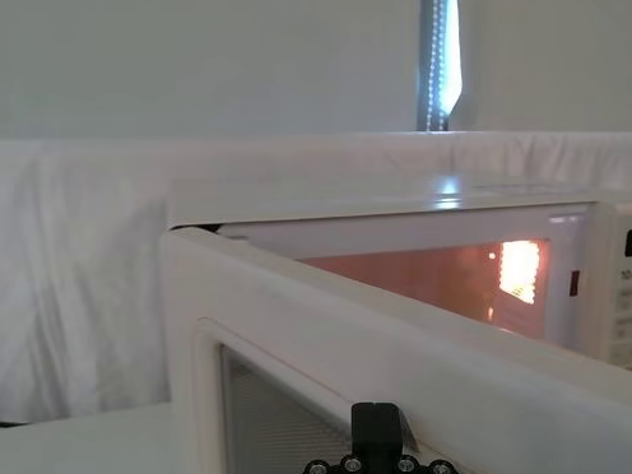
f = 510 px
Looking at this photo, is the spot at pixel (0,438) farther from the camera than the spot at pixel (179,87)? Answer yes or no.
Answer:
No.
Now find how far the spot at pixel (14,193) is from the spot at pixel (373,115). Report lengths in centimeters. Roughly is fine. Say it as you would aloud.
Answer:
Fifty-nine centimetres.
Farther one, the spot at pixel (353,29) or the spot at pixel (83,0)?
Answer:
The spot at pixel (353,29).
